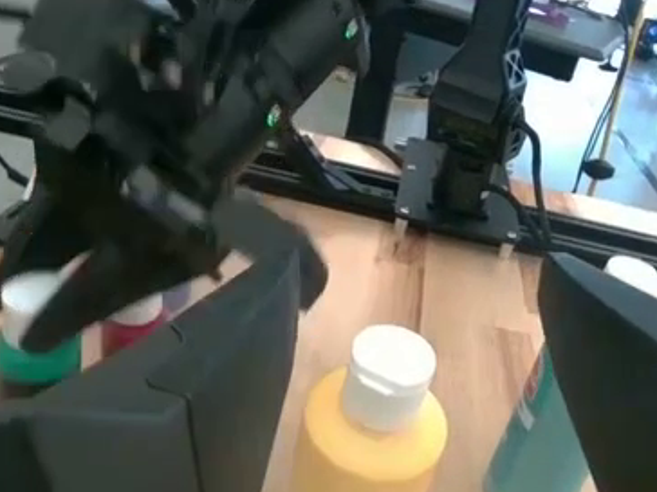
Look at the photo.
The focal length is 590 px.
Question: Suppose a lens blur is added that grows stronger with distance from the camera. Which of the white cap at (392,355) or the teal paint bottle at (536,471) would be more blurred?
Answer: the teal paint bottle

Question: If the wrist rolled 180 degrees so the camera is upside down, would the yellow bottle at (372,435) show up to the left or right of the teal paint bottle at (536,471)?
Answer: right

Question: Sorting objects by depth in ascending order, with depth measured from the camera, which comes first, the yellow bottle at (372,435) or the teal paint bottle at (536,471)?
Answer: the yellow bottle

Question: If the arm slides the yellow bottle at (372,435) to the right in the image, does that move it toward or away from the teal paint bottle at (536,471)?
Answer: toward

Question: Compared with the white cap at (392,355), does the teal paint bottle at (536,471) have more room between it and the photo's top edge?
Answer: yes

